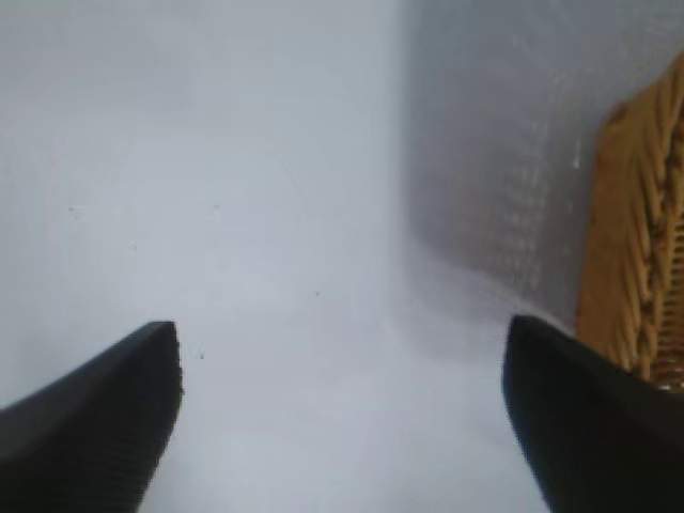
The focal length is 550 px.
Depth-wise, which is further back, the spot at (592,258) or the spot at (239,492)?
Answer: The spot at (239,492)
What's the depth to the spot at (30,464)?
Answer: 6.8 centimeters
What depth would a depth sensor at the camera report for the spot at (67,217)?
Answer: 24.9 centimeters
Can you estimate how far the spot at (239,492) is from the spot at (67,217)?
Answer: 16.8 centimeters
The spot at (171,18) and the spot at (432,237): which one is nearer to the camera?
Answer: The spot at (171,18)
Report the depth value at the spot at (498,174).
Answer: 26.1 centimeters
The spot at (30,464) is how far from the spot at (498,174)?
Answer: 22.9 centimeters
